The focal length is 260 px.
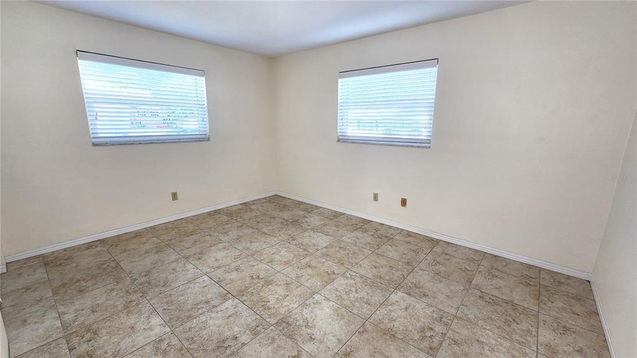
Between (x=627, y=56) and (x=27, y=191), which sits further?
(x=27, y=191)

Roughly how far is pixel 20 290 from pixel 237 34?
3.19 metres

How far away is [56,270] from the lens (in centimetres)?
234

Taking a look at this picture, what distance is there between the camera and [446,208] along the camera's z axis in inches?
116

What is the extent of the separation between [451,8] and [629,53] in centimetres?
133

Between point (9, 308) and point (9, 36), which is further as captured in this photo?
point (9, 36)

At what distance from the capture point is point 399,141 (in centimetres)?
319

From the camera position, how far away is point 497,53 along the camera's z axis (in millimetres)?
2424

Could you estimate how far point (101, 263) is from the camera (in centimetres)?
247

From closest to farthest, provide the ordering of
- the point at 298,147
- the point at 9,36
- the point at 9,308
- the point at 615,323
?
1. the point at 615,323
2. the point at 9,308
3. the point at 9,36
4. the point at 298,147

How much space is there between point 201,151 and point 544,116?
395 cm

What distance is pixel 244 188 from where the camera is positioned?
4.38 m

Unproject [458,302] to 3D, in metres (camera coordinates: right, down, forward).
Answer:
(1.07, 0.94, 1.97)

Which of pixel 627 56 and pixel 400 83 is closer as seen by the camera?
pixel 627 56

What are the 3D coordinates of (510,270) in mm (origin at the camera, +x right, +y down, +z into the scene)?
(1783, 847, 2404)

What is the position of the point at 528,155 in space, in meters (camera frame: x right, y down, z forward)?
(1.94, -0.22, 2.39)

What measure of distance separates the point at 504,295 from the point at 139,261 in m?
3.24

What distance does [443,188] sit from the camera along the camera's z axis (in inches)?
115

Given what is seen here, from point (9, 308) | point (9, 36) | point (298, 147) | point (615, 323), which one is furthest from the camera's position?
point (298, 147)

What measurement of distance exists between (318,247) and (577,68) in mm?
2763

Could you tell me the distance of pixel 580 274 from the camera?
2289mm

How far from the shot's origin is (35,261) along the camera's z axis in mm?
2479

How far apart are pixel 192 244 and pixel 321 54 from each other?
305cm
